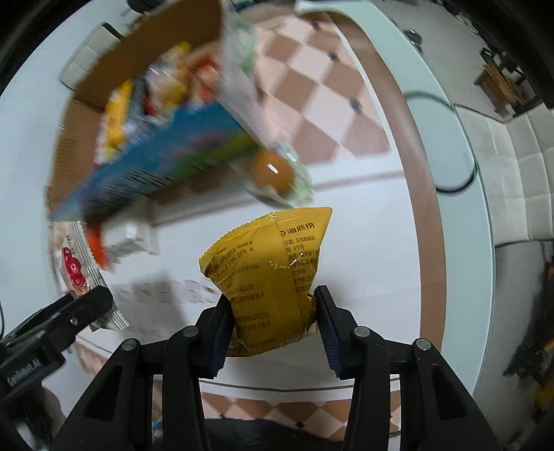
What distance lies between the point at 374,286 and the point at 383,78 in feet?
0.773

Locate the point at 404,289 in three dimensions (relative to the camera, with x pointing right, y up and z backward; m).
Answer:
(0.127, -0.053, -0.179)

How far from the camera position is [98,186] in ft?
0.566

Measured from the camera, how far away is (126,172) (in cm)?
17.1

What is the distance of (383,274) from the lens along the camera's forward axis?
7.27 inches

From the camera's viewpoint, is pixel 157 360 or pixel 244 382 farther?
pixel 244 382

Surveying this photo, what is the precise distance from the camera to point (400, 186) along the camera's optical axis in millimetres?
180

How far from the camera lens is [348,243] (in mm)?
193

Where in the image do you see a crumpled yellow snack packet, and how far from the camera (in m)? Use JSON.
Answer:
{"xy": [270, 264], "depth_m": 0.099}

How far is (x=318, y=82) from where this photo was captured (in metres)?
0.198

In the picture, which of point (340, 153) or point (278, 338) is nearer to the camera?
point (278, 338)

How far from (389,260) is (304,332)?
0.413 ft

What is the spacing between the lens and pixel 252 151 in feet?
0.676

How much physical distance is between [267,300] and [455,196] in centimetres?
21.9

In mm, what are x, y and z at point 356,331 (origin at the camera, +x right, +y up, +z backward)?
(31, -37, -72)

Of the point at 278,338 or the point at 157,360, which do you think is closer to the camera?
the point at 157,360

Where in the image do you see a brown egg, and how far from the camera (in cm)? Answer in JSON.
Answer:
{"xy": [274, 172], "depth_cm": 18.8}

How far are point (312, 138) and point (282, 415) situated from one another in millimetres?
339

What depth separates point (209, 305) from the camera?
0.229 m
